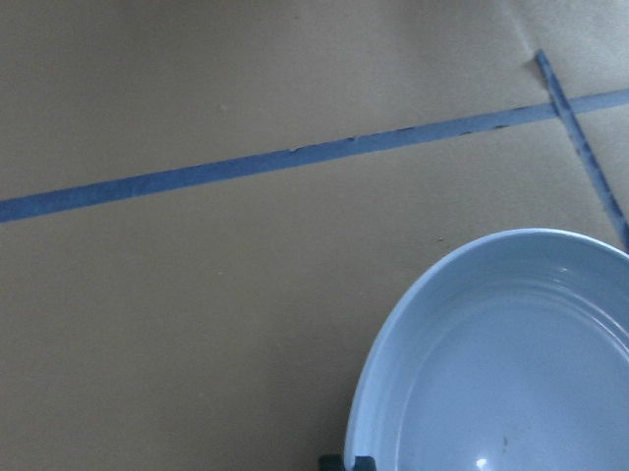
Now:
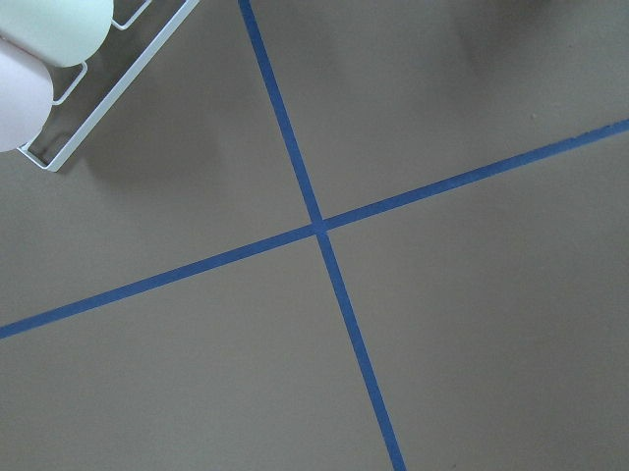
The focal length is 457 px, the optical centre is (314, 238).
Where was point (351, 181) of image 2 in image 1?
out of view
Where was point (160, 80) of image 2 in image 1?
out of view
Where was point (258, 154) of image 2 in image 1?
out of view
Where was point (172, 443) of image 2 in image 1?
out of view
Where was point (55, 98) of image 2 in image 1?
out of view
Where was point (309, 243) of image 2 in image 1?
out of view
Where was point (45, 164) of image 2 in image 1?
out of view
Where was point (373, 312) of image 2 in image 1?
out of view
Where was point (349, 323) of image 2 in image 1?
out of view
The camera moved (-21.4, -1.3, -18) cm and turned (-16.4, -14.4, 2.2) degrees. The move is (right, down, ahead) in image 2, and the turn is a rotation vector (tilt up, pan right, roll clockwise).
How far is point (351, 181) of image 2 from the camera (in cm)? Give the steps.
In image 1: out of view, so can't triangulate
Estimated depth ≈ 39.5 cm
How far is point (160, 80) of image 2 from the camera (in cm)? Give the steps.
In image 1: out of view, so can't triangulate
Estimated depth ≈ 40.1 cm
